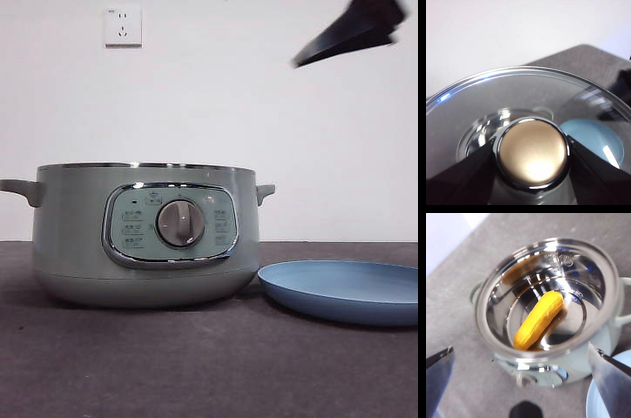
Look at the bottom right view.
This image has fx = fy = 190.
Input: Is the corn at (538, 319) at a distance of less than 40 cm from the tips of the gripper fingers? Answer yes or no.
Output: Yes
